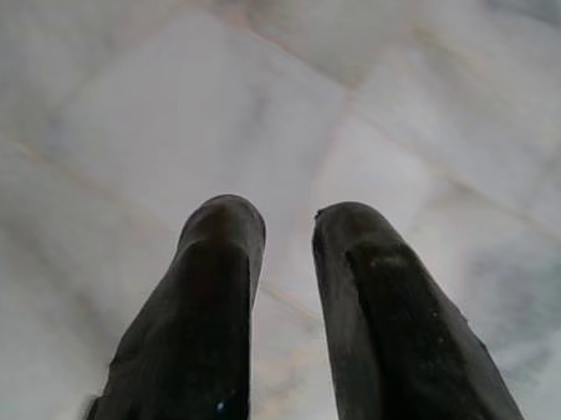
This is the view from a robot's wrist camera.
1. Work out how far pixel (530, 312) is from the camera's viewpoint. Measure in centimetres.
Around 67.0 centimetres.
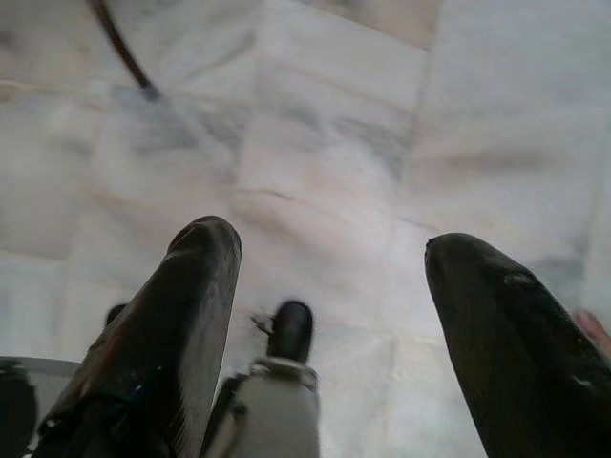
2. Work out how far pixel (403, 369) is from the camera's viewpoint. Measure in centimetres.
Around 61.4 centimetres.
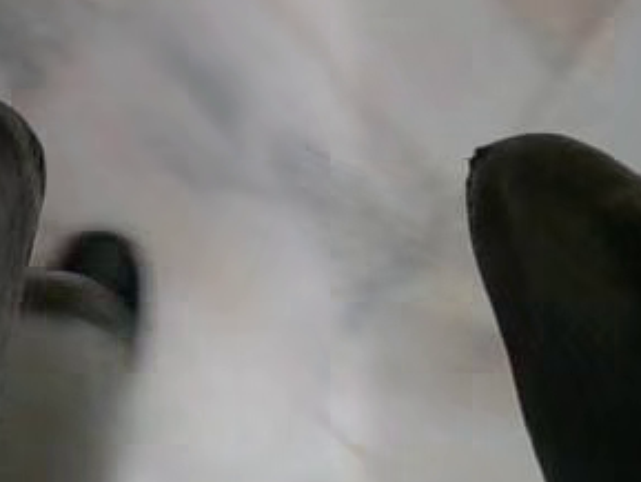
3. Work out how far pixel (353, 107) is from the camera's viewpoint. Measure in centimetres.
Around 62.2 centimetres.
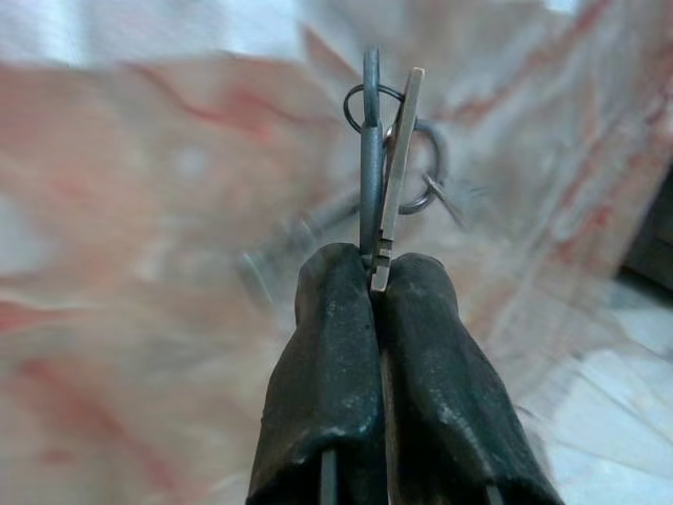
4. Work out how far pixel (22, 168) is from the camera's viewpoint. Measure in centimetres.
Around 13.4 centimetres.
